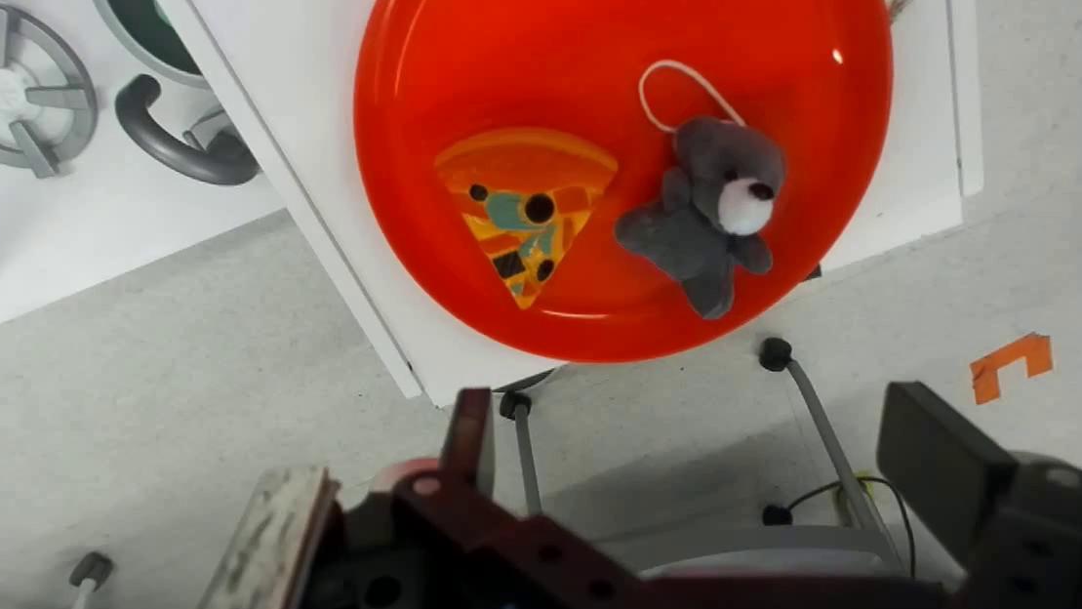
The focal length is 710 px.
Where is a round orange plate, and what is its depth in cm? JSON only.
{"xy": [542, 61], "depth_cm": 24.9}
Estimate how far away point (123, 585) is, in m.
1.58
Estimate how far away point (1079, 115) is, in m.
1.09
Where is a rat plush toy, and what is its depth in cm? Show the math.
Location: (688, 243)
Opposite edges: (659, 269), (773, 142)
Span in the image = sqrt((773 - 659)^2 + (269 - 142)^2) = 171 px
Actual span: about 5.8 cm
Distance from the camera = focal length * actual span / span in the image = 710 * 5.8 / 171 = 24.1 cm
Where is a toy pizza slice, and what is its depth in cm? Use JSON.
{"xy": [524, 213], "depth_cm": 25.8}
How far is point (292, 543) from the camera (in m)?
0.10
